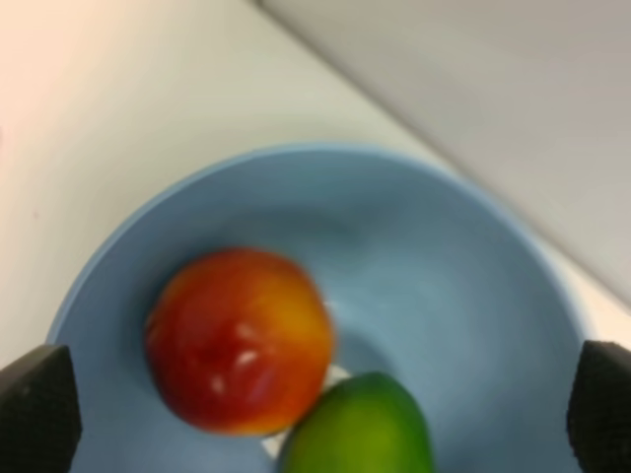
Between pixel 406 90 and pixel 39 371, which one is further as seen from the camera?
pixel 406 90

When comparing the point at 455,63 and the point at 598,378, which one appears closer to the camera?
the point at 598,378

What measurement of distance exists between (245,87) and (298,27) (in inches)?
2.06

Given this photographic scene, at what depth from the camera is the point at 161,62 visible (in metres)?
0.370

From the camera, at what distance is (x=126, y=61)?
370 mm

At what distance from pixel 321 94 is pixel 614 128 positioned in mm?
173

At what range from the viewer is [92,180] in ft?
1.119

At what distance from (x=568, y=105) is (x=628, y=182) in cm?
4.5

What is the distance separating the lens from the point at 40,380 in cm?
10.3

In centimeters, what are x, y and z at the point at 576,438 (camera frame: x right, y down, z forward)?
(5.3, 4.0, 12.0)

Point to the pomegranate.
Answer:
[239, 340]

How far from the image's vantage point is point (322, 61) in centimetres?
37.3

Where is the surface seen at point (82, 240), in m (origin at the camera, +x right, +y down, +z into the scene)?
(-0.127, 0.000, 0.329)

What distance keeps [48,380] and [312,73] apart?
29.7 cm

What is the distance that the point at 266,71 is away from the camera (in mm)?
370

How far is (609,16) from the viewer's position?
0.211 metres

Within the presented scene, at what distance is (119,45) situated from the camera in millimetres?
374

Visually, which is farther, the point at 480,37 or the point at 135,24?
the point at 135,24
